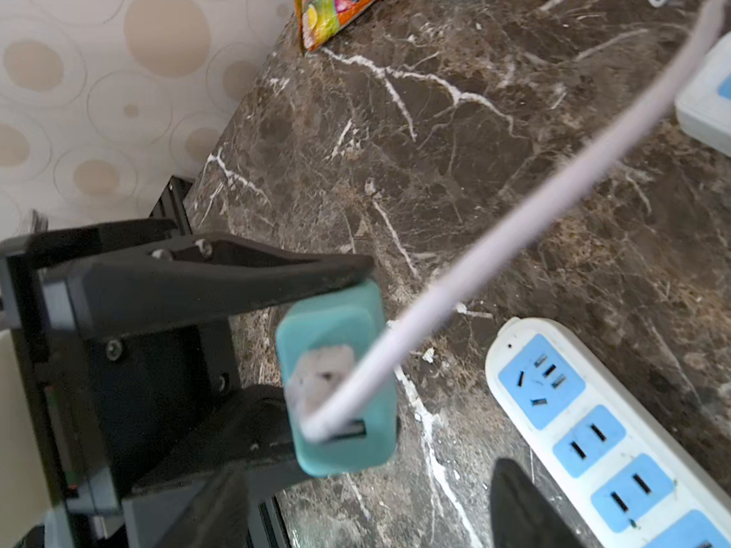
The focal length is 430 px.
How much farther into the scene does pixel (325, 72) lie than pixel (662, 360)? Answer: ~23.9 centimetres
What's the depth of pixel (311, 31) in this frame? Answer: ~44.9 centimetres
Please determine how far apart pixel (325, 72) and pixel (662, 360) are. Answer: ~39.5 centimetres
So how far away from us is pixel (176, 457) in this picture? Answer: ~14.3 centimetres
Find the depth of pixel (593, 90). Answer: ~26.3 centimetres
Pixel (479, 134) is how far from the camera? Answer: ~31.2 centimetres
Along the viewing direction, how far away is pixel (489, 34)? Answer: ~32.3 centimetres
distance from pixel (593, 90) to pixel (176, 457)? Answer: ~28.9 centimetres
